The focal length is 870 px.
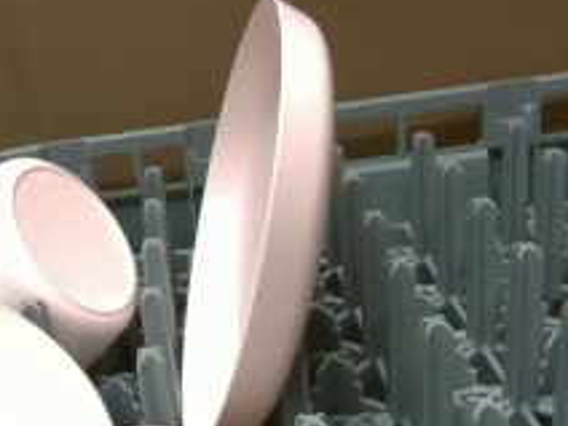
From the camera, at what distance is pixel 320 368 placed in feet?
1.419

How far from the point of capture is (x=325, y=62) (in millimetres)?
307

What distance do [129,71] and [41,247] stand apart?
227 mm

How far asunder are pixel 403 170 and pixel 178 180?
0.470 ft

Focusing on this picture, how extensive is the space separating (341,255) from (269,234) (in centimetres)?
25.4

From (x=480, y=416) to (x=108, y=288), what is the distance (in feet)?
0.659

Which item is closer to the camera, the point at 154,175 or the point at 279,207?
the point at 279,207

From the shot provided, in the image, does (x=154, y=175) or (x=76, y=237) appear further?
(x=154, y=175)

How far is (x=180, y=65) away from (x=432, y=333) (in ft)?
1.027

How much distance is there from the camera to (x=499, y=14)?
23.10 inches

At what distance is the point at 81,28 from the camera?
0.572 meters

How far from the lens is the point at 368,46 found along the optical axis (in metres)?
0.589

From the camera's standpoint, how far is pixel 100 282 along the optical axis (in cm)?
41.5

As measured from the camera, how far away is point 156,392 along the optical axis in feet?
1.281

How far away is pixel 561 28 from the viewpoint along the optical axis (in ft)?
1.943

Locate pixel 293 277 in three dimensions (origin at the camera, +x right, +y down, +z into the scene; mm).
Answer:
(2, 21, 282)

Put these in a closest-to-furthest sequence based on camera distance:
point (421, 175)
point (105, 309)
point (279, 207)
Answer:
point (279, 207) < point (105, 309) < point (421, 175)

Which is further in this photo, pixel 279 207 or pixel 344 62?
pixel 344 62

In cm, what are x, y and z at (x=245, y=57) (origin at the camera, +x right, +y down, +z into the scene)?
(-1.9, -7.0, 40.5)

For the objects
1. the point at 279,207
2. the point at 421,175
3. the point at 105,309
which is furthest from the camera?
the point at 421,175

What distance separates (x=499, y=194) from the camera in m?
0.569

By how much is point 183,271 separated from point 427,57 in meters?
0.209

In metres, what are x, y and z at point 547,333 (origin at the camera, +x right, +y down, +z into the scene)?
(0.126, 0.060, 0.456)
